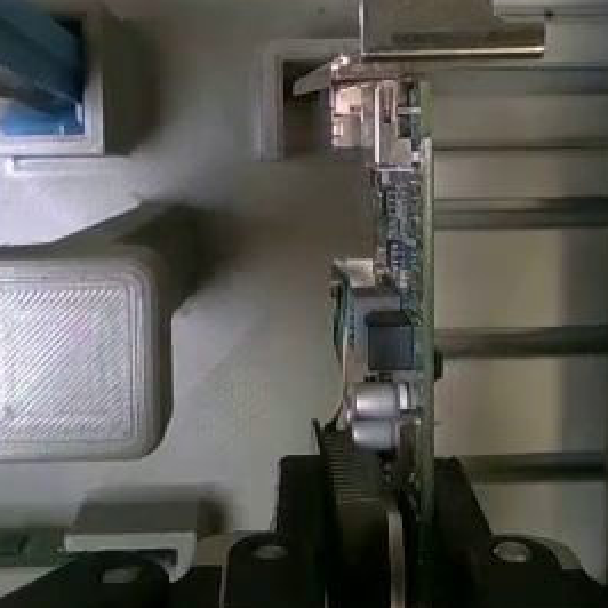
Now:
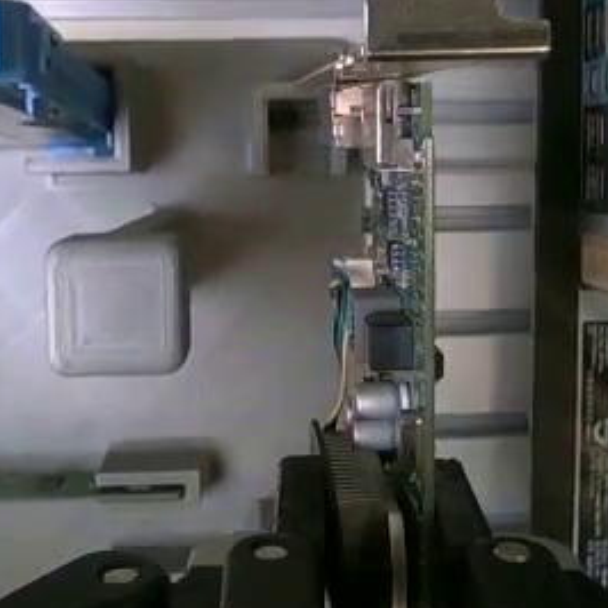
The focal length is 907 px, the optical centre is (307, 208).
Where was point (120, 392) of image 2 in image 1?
[98, 428]
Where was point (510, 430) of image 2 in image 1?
[581, 474]
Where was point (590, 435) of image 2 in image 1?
out of view
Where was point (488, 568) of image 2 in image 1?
on the gripper
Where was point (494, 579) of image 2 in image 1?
on the gripper
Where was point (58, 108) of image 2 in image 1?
out of view
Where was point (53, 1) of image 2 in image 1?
out of view
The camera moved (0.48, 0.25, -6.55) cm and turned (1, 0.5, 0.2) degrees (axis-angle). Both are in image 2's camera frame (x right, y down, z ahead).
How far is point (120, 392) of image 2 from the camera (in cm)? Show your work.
Same point in image 1: (98, 428)
Lens distortion: small
With the camera's turn undone = (98, 428) rotated by (-1, -0.5, -0.2) degrees = (90, 446)
Parallax in y = 446 - 392 = 54 px
Pixels from centre = 446 - 208 = 238 px
Depth = (focal length * move down - pixels from centre * move ahead) / parallax = (907 * 0.25 - 238 * (-6.55)) / 54 = (226.75 - (-1558.9)) / 54 = 1785.65 / 54 = 33.1 cm
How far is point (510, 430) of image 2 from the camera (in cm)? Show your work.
Same point in image 1: (581, 474)
Lens distortion: small
With the camera's turn undone = (581, 474) rotated by (-1, -0.5, -0.2) degrees = (575, 490)
Parallax in x = 575 - 510 = 65 px
Pixels from centre = 575 - 307 = 268 px
Depth = (focal length * move right - pixels from centre * move ahead) / parallax = (907 * 0.48 - 268 * (-6.55)) / 65 = (435.36 - (-1755.4)) / 65 = 2190.76 / 65 = 33.7 cm
